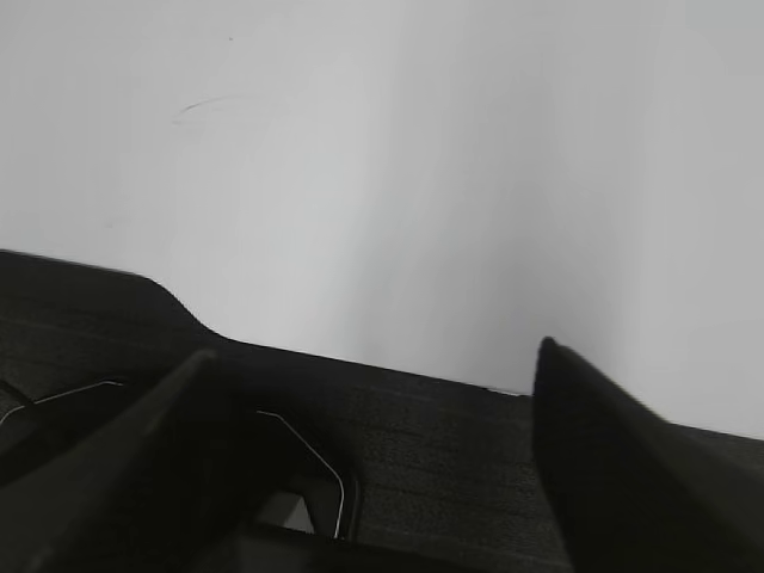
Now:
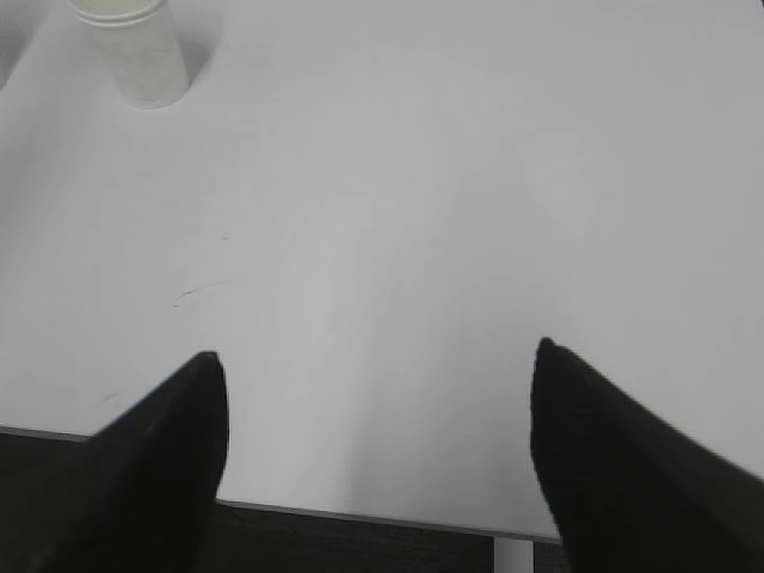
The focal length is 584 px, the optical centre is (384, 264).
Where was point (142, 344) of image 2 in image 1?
[143, 168]
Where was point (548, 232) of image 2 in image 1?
[624, 61]
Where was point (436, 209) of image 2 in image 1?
[490, 19]
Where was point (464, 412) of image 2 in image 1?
[492, 273]
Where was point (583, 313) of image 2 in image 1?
[644, 169]
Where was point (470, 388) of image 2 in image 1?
[502, 248]
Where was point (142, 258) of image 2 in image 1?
[135, 60]
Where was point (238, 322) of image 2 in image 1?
[248, 151]
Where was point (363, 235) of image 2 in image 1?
[397, 50]
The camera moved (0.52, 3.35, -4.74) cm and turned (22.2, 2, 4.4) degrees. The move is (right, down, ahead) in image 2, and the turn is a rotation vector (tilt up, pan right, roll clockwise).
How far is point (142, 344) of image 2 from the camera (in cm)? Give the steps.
In image 1: (143, 168)
Lens distortion: small
Without the rotation = (143, 168) rotated by (-22.2, -2, -4.4) degrees = (116, 418)
Parallax in y = 418 - 344 = 74 px
Pixels from centre = 418 - 264 = 154 px
Depth = (focal length * move down - pixels from centre * move ahead) / parallax = (584 * 3.35 - 154 * (-4.74)) / 74 = (1956.4 - (-729.96)) / 74 = 2686.36 / 74 = 36.3 cm
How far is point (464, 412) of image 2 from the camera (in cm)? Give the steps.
In image 1: (492, 273)
Lens distortion: small
Without the rotation = (492, 273) rotated by (-22.2, -2, -4.4) degrees = (489, 503)
Parallax in y = 503 - 412 = 91 px
Pixels from centre = 503 - 264 = 239 px
Depth = (focal length * move down - pixels from centre * move ahead) / parallax = (584 * 3.35 - 239 * (-4.74)) / 91 = (1956.4 - (-1132.86)) / 91 = 3089.26 / 91 = 33.9 cm
